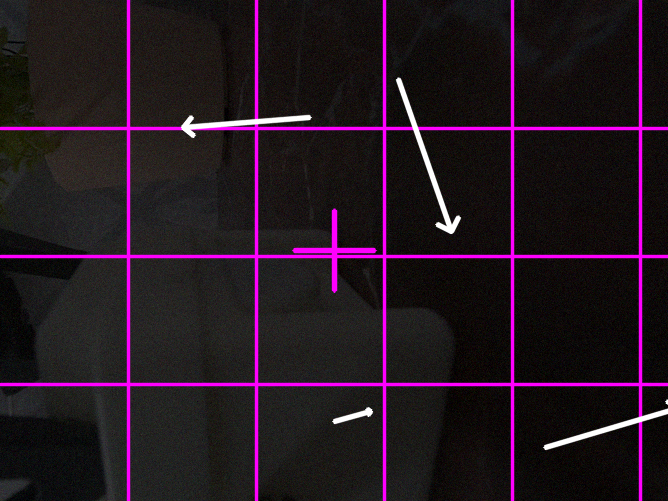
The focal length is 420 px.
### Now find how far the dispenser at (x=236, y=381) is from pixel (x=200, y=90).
The distance is about 40.4 cm.

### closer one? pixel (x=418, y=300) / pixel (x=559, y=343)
It's pixel (x=559, y=343).

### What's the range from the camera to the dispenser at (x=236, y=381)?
Roughly 8.5 cm.

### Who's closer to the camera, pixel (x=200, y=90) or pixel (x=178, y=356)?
I'd say pixel (x=178, y=356).

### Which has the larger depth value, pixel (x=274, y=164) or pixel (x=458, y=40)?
It would be pixel (x=274, y=164).

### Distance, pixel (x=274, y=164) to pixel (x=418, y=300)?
About 17.4 cm apart.

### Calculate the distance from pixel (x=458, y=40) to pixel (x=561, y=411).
That's roughly 7.3 cm.

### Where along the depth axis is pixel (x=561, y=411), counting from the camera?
7.8 cm, roughly.

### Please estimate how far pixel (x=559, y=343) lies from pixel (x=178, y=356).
6.9 cm

